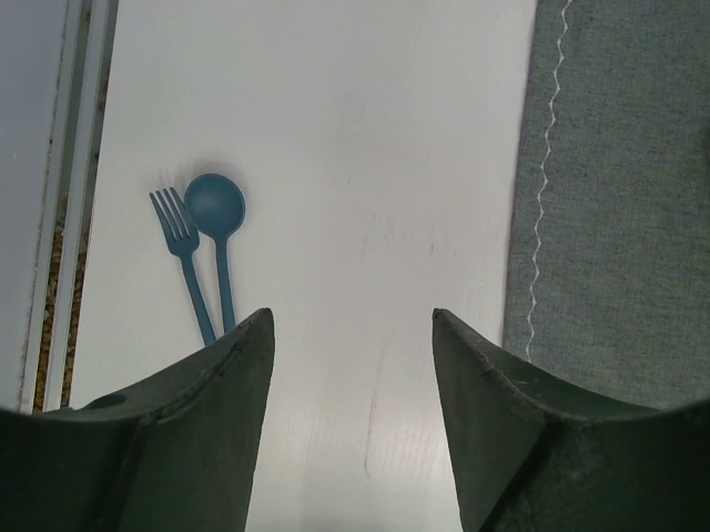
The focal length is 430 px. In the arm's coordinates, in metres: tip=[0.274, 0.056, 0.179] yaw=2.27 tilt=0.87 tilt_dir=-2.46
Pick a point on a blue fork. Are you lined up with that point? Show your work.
Blue fork: at (183, 249)
Spot straight below the gripper: (350, 291)
Gap right in the picture ~ -0.121 m
Gap up in the picture ~ 0.032 m
Picture right, in the arm's axes = (cos(yaw), sin(yaw)) = (cos(2.27), sin(2.27)) = (-0.644, 0.765)
Picture up, in the arm's axes = (-sin(yaw), cos(yaw)) = (-0.765, -0.644)
Move = gap right * picture right + gap up * picture up = -0.121 * (-0.644, 0.765) + 0.032 * (-0.765, -0.644) = (0.053, -0.113) m
Goal = tip + move = (0.274, 0.056) + (0.053, -0.113) = (0.327, -0.057) m
Length of the move = sqrt(0.053**2 + (-0.113)**2) = 0.125 m
Lined up (within 0.02 m)? 0.125 >= 0.02, so no
